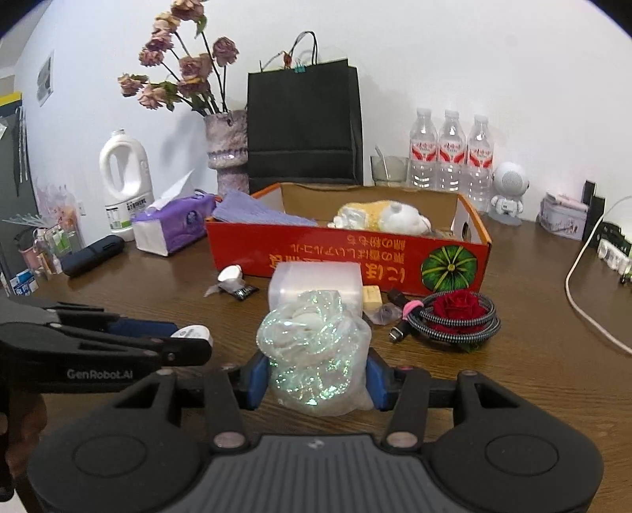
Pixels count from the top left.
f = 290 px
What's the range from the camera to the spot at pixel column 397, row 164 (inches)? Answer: 24.0 in
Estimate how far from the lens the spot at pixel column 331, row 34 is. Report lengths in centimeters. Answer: 51.6 cm
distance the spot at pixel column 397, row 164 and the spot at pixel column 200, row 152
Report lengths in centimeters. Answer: 61.6 cm
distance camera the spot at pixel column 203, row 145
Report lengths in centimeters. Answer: 80.6 cm
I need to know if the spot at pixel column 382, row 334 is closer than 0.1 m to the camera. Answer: No
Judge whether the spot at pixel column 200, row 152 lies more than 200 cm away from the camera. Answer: No
